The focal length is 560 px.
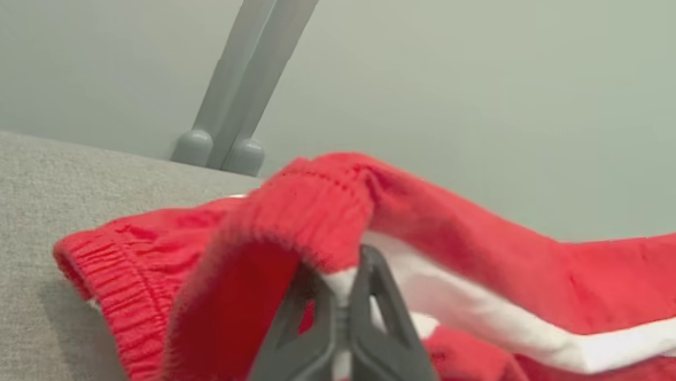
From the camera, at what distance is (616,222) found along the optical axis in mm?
1104

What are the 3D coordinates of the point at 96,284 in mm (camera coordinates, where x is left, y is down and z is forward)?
(76, 29, 171)

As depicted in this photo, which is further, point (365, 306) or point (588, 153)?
point (588, 153)

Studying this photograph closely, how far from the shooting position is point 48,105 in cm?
54.3

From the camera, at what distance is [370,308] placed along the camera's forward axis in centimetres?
8.6

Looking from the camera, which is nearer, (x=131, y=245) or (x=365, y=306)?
(x=365, y=306)

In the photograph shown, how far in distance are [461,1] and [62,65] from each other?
0.436 metres

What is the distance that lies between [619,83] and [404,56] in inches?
15.11

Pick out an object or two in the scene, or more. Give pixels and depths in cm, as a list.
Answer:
- elastic waistband [122, 300]: 16.8 cm
- metal post [271, 13]: 58.7 cm

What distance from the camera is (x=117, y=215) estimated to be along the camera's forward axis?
0.250 metres

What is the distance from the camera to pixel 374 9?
24.83 inches

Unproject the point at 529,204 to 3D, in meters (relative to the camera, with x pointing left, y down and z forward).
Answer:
(-0.325, 0.026, 0.963)

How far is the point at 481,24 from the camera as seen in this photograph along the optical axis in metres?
0.698

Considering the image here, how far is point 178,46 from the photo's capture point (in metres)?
0.563

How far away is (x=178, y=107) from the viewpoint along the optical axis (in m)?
0.603

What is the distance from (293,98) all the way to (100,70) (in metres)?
0.212

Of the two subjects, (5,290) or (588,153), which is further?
(588,153)

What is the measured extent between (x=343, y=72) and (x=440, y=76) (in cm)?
13.3
